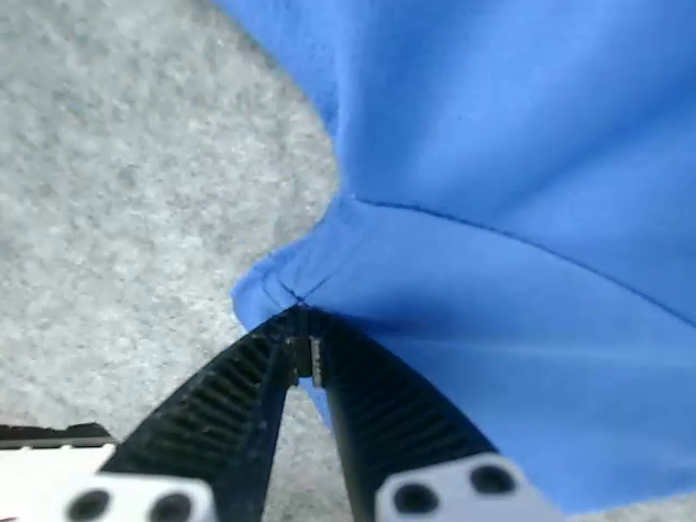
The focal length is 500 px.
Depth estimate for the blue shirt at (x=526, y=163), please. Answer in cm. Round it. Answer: Roughly 10 cm.
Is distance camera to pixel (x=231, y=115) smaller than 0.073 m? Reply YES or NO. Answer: NO.
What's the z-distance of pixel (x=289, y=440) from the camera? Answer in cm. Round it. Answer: Roughly 15 cm.
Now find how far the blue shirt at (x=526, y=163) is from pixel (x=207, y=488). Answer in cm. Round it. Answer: Roughly 8 cm.
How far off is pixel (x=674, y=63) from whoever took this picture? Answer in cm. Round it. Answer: Roughly 8 cm.
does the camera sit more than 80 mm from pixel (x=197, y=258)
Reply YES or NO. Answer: YES.
